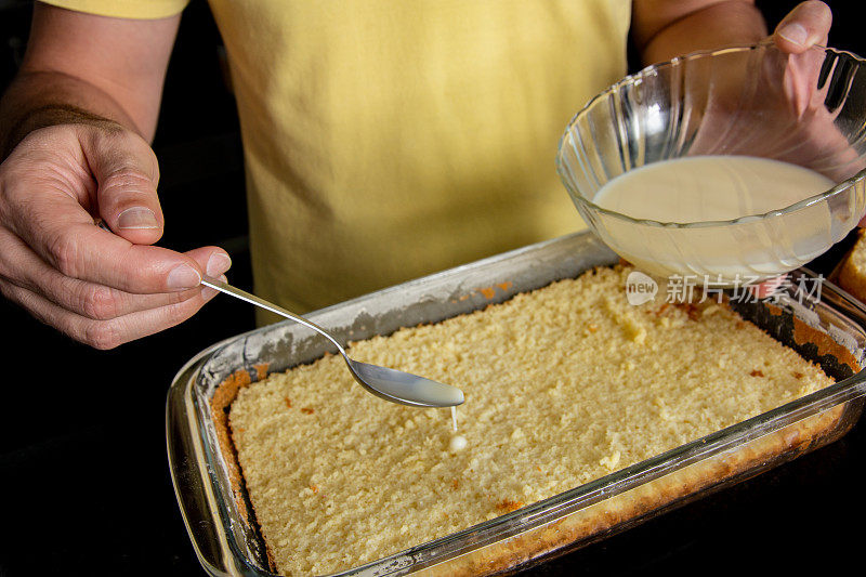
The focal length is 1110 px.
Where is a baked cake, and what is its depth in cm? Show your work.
Pixel: (514, 418)
Edge pixels: (246, 483), (774, 340)
Apparent span = sqrt((774 - 246)**2 + (483 - 340)**2) = 547 px
True span ~ 28.0 cm
Depth = focal length * true span / apparent span = 1110 * 28.0 / 547 = 56.8 cm
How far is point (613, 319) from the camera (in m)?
0.617
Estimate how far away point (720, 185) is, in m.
0.573
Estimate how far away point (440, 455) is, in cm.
55.0
